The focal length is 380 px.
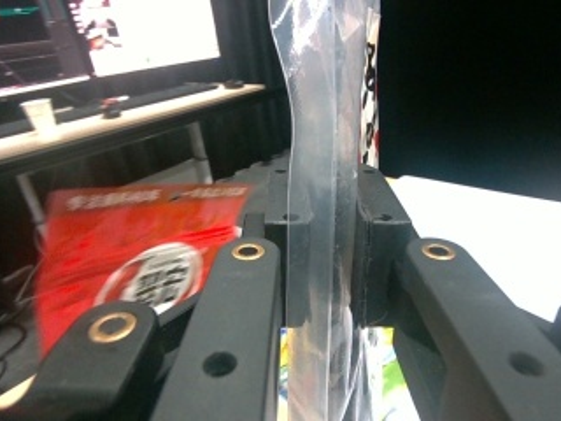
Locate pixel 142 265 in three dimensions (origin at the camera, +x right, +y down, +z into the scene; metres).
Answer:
(-0.085, 0.034, 0.241)

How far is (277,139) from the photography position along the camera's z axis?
2.929 metres

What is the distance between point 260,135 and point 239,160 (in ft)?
0.802

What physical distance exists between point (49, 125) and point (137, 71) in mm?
535

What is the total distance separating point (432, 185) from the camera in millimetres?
690

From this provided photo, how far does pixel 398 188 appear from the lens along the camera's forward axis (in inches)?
27.25

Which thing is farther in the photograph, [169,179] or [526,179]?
[169,179]

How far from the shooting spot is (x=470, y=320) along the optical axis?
2.28 inches

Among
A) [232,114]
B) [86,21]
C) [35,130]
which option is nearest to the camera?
[35,130]

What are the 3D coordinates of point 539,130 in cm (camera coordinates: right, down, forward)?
(50.1, -15.5, 71.1)

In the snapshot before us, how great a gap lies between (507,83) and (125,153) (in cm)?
180.5

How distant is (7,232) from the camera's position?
1.662 metres

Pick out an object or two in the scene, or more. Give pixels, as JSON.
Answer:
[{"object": "plastic film", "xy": [325, 176]}]

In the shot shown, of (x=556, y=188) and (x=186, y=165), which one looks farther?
(x=186, y=165)

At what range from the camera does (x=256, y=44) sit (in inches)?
82.29

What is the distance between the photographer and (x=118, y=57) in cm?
154.1

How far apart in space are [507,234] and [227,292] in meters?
0.555

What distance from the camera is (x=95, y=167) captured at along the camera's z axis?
6.347ft
